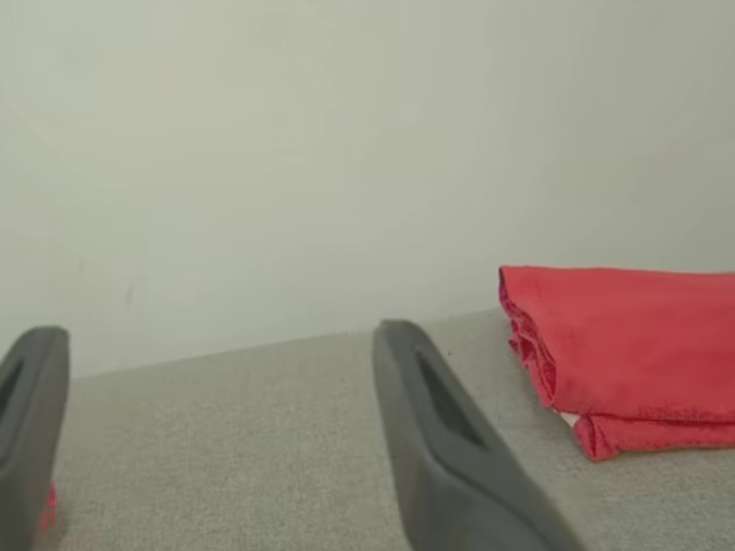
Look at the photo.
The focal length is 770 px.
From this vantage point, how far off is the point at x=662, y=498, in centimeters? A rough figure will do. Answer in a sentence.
In camera coordinates, the point at x=662, y=498 has a depth of 32 centimeters.
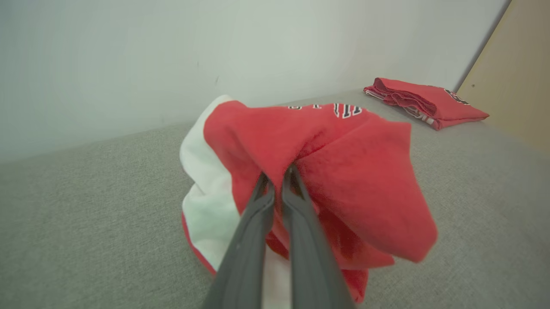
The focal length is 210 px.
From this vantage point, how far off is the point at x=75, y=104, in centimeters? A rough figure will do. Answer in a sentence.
In camera coordinates, the point at x=75, y=104 has a depth of 33 centimeters.
